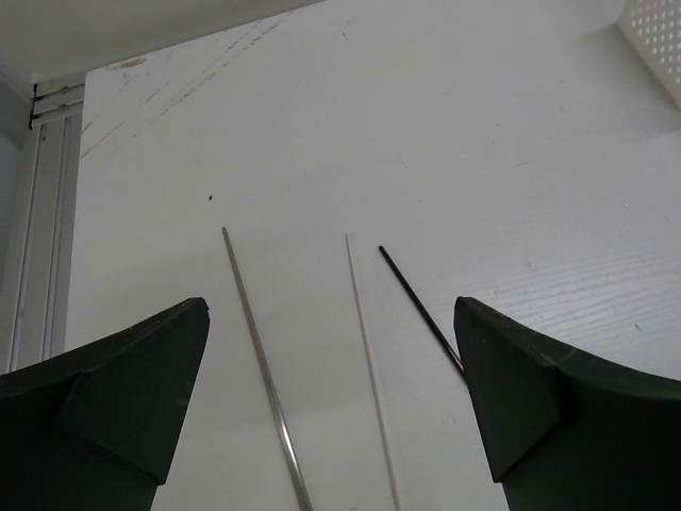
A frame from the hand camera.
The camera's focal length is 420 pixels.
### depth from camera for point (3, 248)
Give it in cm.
approx. 40.8 cm

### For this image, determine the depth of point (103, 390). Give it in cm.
approx. 8.5 cm

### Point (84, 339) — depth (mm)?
approx. 331 mm

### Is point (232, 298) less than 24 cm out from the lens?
no

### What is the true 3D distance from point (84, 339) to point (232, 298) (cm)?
approx. 12.5 cm

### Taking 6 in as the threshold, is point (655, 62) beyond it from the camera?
yes

